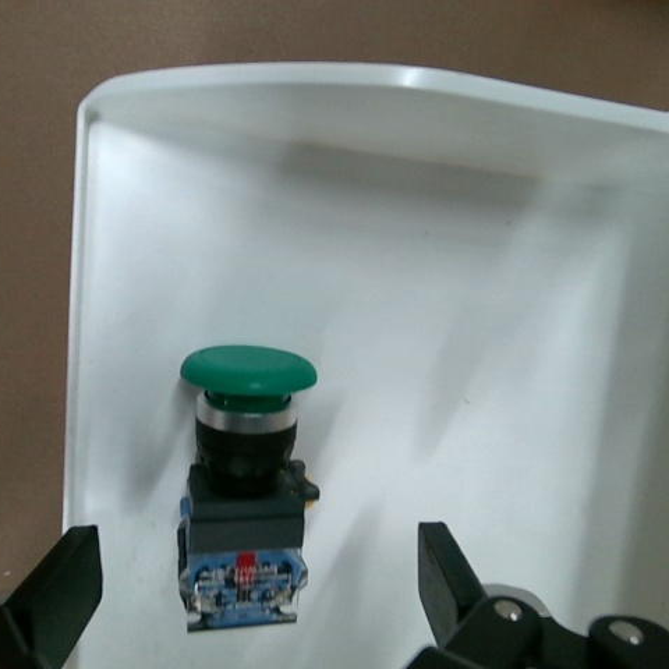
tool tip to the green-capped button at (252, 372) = 5 centimetres.
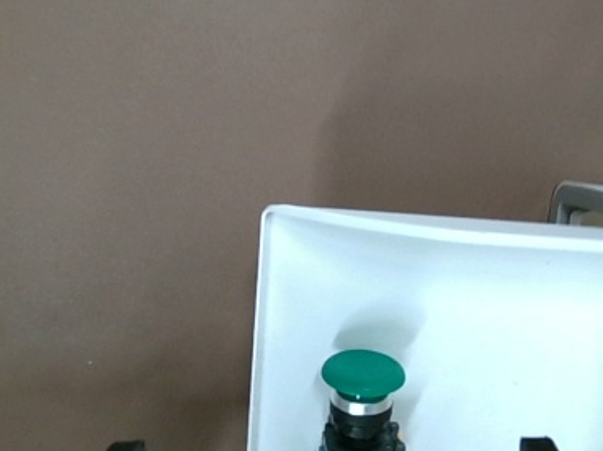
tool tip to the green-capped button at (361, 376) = 12 centimetres.
